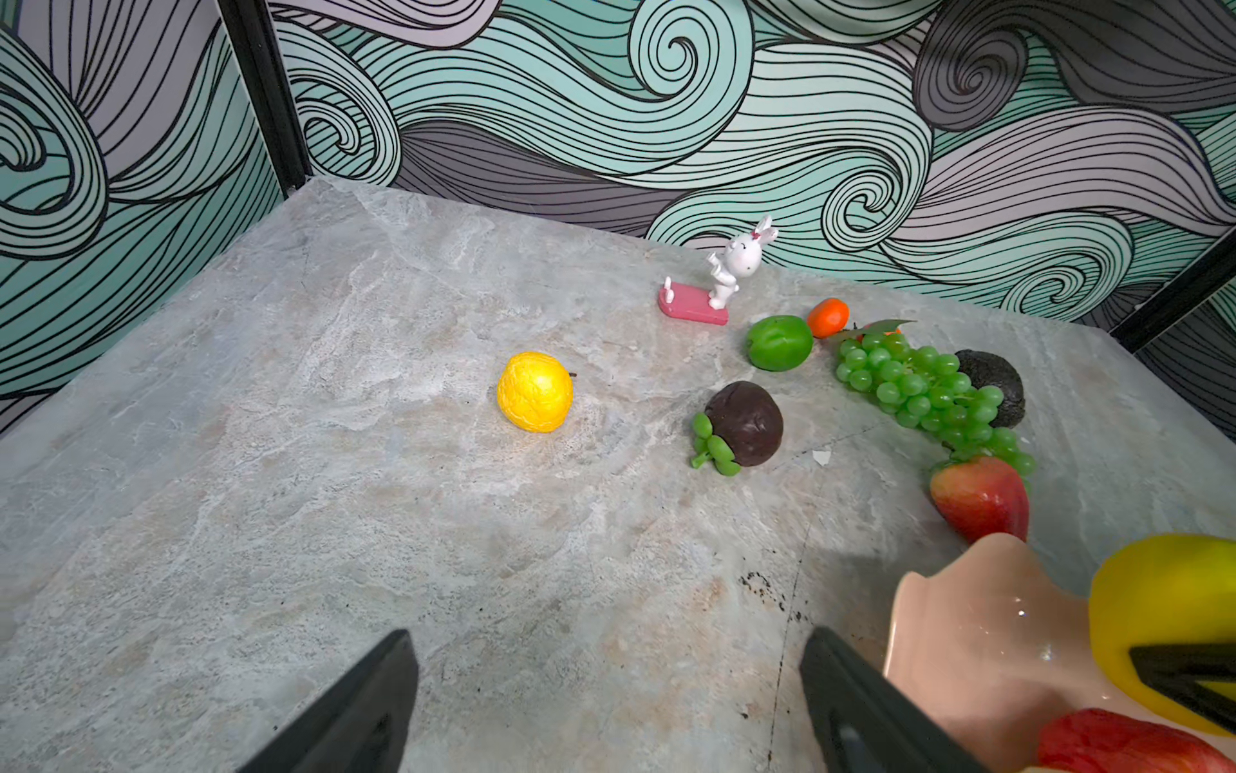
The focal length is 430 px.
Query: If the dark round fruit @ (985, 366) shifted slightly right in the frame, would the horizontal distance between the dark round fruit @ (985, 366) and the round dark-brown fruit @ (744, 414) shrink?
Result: no
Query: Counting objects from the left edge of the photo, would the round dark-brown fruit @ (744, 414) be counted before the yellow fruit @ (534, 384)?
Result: no
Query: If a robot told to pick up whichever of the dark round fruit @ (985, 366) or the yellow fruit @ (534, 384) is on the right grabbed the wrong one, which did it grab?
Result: the yellow fruit
